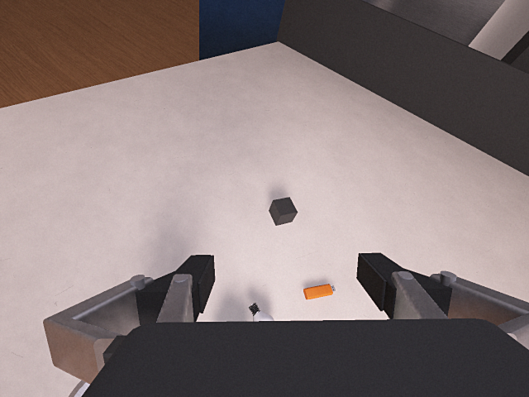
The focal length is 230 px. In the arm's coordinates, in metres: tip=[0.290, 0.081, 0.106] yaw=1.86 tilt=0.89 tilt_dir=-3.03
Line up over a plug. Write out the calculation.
Plug: at (318, 291)
Where the gripper would land, going straight down: (236, 329)
Error right in the picture ≈ 0.115 m
Error up in the picture ≈ 0.053 m
Picture right, in the arm's axes = (cos(yaw), sin(yaw)) = (cos(1.86), sin(1.86)) = (-0.285, 0.958)
Picture up, in the arm's axes = (-sin(yaw), cos(yaw)) = (-0.958, -0.285)
Move = error right · picture right + error up · picture up = 0.115 · (-0.285, 0.958) + 0.053 · (-0.958, -0.285) = (-0.084, 0.095) m
New position = tip + move = (0.290, 0.081) + (-0.084, 0.095) = (0.206, 0.176) m
Length of the move = √((-0.084)² + 0.095²) = 0.127 m
Lined up before the move (within 0.02 m)? 0.127 ≥ 0.02, so no
